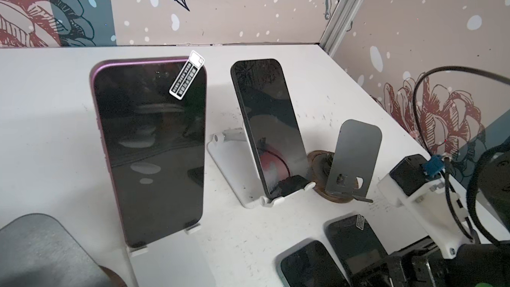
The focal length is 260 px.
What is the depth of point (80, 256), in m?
0.171
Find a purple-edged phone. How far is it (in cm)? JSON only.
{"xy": [150, 124], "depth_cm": 17.1}
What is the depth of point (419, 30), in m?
0.567
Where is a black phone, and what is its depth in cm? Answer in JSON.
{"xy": [259, 80], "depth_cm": 28.6}
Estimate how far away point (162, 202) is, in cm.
21.2
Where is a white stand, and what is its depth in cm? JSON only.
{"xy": [175, 278], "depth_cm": 24.9}
